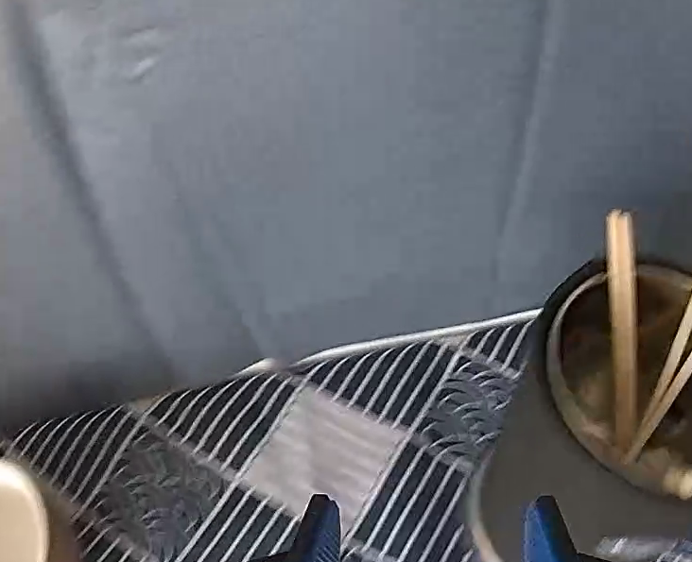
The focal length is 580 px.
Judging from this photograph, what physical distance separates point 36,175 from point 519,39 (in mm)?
210

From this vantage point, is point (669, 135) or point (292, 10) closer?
point (292, 10)

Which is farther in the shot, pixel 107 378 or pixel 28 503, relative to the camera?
pixel 107 378

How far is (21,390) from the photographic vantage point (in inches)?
12.91

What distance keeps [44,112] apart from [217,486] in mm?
225

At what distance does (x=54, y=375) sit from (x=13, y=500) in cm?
8.7

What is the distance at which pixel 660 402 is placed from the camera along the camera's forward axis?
0.693 ft

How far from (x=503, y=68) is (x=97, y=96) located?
0.165m

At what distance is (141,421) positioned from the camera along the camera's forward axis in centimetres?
35.1

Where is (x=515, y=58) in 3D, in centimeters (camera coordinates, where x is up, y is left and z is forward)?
(9.7, -6.8, 22.8)

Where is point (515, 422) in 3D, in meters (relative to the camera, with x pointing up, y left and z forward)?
(-0.055, -0.066, 0.215)

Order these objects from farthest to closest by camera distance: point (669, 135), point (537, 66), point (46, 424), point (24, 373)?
point (46, 424) > point (24, 373) > point (669, 135) > point (537, 66)

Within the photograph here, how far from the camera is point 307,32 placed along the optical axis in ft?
0.679

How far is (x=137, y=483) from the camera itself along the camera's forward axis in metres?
0.324

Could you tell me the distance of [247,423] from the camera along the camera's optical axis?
13.68 inches

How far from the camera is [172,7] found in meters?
0.188

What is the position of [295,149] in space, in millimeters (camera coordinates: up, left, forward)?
(57, 23, 248)

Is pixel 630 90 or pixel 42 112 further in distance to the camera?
pixel 630 90

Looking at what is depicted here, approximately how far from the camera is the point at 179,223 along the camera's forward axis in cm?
26.6

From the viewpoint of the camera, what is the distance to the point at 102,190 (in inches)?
9.49

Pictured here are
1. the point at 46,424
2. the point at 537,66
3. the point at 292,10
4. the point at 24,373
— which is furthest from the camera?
the point at 46,424

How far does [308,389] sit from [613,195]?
0.717 ft

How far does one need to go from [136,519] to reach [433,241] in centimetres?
23.5
